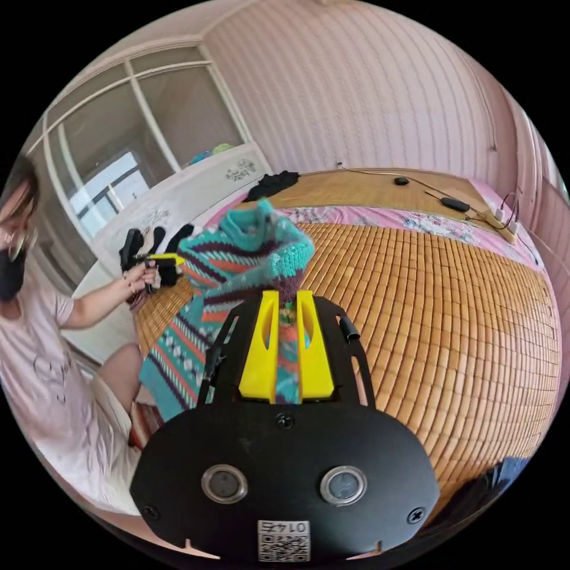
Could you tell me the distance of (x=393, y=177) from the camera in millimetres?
849

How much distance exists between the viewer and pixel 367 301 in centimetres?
36.6

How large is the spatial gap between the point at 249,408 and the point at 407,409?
1.017 ft

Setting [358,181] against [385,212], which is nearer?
[385,212]

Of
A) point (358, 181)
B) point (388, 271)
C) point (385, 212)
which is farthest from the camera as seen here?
point (358, 181)

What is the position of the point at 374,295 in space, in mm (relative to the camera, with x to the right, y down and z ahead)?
(215, 10, 372)

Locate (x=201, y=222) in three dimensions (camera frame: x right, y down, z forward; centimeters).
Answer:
(-72.7, -59.1, 126.5)

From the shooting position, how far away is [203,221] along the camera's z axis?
1276mm

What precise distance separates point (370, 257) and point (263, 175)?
5.591ft

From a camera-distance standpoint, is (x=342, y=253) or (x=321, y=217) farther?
(x=321, y=217)

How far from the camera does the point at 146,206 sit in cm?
91.7

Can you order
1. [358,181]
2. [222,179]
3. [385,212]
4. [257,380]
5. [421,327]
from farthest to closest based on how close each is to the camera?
[222,179] → [358,181] → [385,212] → [421,327] → [257,380]

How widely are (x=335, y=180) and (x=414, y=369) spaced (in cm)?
127.2

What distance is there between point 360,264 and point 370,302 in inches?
5.25

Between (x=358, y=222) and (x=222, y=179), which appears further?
(x=222, y=179)

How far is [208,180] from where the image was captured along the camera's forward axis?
1210mm

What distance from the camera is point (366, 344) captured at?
0.304 m

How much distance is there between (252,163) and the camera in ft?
4.726

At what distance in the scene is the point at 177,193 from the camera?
106.3 cm

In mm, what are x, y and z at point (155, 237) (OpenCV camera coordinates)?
(-654, -268, 659)

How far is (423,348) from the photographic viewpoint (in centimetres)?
25.0

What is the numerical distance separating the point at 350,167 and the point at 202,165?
1359 millimetres

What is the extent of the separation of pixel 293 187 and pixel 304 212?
58.6cm
